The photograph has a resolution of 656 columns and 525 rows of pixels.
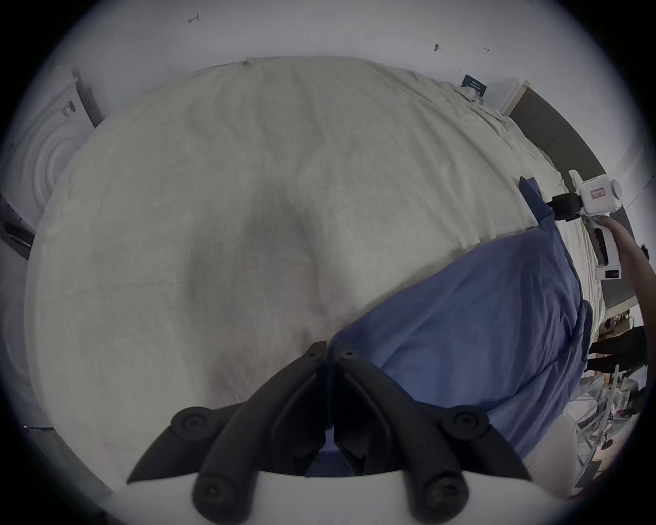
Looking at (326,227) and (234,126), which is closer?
(326,227)

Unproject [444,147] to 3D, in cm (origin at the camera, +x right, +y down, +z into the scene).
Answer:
(16.8, -16.7, 21.6)

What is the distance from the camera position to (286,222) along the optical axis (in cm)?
13.8

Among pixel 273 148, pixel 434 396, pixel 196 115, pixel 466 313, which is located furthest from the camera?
pixel 196 115

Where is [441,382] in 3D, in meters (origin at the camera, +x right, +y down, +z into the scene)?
(0.087, 0.091, 0.114)

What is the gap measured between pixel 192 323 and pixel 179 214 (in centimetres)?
9.4

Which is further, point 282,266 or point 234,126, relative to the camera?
point 234,126

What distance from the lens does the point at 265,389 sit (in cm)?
6.3

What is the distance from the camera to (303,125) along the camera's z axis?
188mm

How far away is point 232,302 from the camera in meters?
0.11

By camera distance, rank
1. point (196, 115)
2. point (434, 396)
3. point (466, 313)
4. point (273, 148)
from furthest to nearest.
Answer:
point (196, 115)
point (273, 148)
point (466, 313)
point (434, 396)

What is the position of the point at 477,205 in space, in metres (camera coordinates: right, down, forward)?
(0.177, -0.068, 0.180)

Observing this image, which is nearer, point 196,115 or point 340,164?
point 340,164

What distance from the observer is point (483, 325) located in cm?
13.0

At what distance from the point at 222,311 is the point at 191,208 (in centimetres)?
9.4

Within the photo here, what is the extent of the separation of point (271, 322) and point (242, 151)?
0.17 meters

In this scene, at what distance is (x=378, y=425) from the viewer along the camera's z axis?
51 mm

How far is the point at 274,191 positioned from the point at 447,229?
0.15 metres

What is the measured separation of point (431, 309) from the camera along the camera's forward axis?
123mm

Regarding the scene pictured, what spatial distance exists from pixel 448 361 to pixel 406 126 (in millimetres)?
294

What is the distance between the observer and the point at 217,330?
0.351 ft

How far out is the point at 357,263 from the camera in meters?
0.13

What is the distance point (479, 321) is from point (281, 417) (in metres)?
0.17
